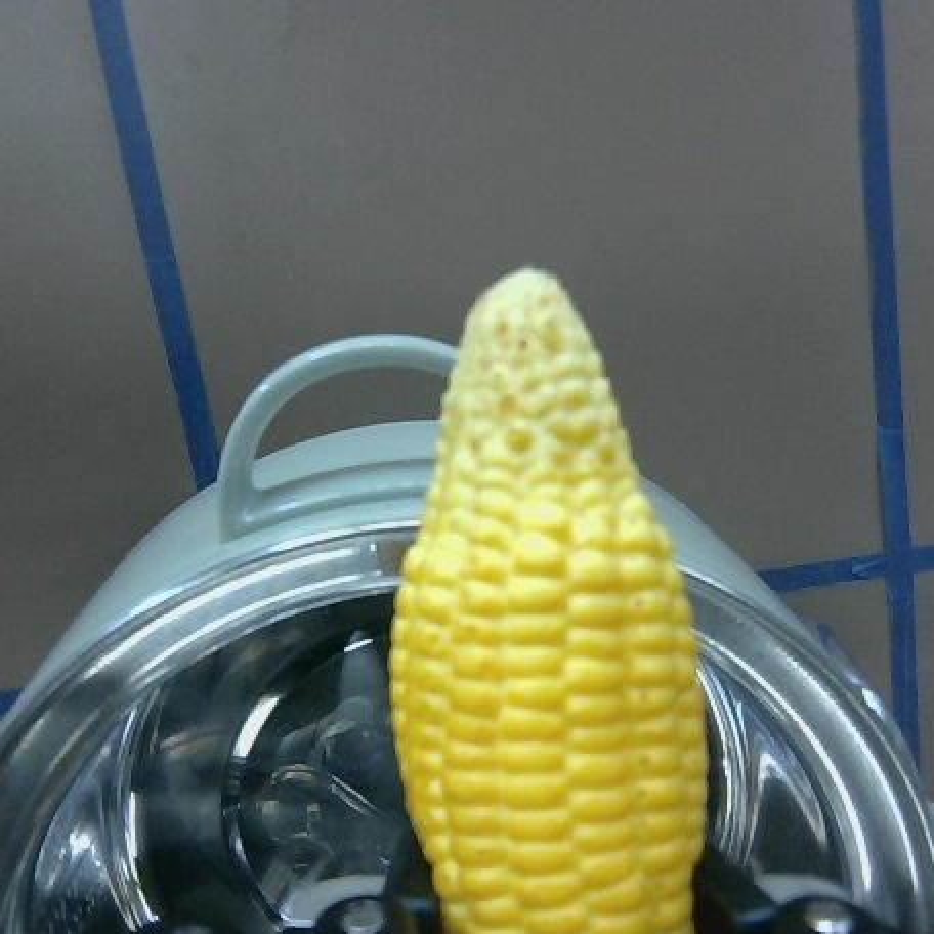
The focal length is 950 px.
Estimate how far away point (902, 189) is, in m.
0.320
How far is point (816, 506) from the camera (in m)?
0.340
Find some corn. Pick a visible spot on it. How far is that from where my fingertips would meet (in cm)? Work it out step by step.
Where the fingertips would meet: at (537, 835), depth ≈ 16.0 cm
Corn: at (547, 705), depth ≈ 11.6 cm
Ahead = object depth - fingertip depth = 11.6 - 16.0 = -4.4 cm
Right of the fingertips ≈ -0.2 cm
Down from the fingertips ≈ -3.2 cm
Total distance = √(ahead² + right² + down²) = √((-4.4)² + (-0.2)² + (-3.2)²) = 5.4 cm
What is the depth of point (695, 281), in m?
0.321
